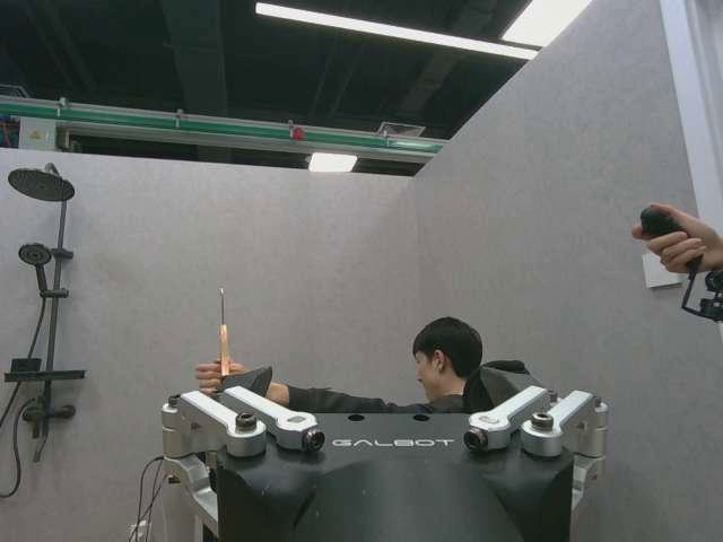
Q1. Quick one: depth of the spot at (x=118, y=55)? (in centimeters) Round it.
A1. 447 centimeters

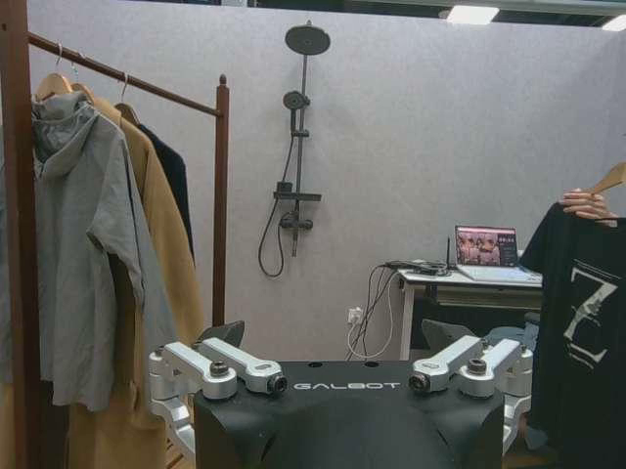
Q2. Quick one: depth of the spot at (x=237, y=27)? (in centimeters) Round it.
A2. 223 centimeters

